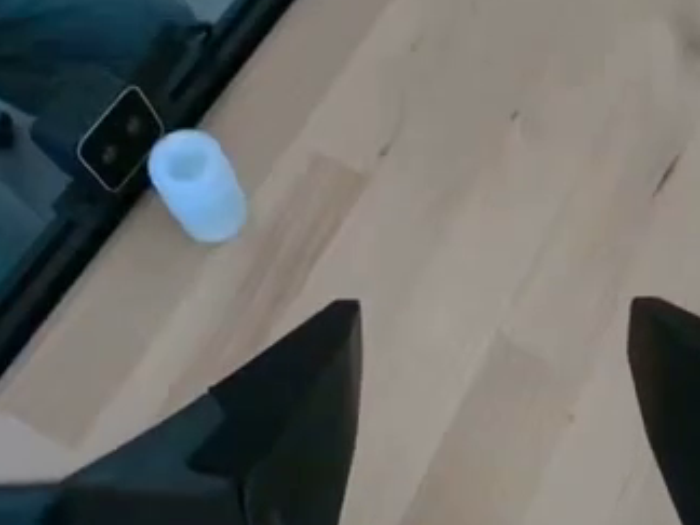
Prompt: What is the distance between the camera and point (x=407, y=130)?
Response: 378 mm or so.

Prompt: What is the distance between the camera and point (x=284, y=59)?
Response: 398 mm or so.

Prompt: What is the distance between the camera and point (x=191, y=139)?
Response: 312 mm or so.

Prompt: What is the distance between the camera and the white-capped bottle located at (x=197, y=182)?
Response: 307 mm or so.

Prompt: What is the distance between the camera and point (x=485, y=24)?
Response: 397 mm or so.

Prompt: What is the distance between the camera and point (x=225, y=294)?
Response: 355 mm or so.

